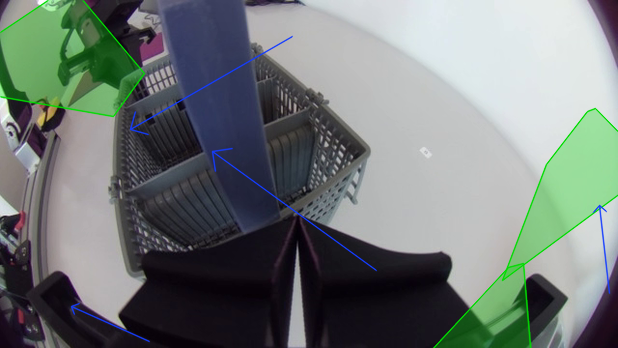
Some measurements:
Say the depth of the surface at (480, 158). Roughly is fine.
around 288 mm

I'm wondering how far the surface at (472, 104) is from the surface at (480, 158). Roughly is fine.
around 190 mm

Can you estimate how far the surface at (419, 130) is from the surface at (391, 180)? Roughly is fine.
around 123 mm

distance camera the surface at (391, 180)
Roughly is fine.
around 255 mm

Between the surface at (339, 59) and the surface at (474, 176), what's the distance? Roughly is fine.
around 350 mm

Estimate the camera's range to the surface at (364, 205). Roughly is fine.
around 233 mm

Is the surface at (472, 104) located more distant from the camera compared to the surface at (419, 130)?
yes

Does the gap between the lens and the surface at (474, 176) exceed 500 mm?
no

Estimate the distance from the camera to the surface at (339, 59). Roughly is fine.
around 430 mm

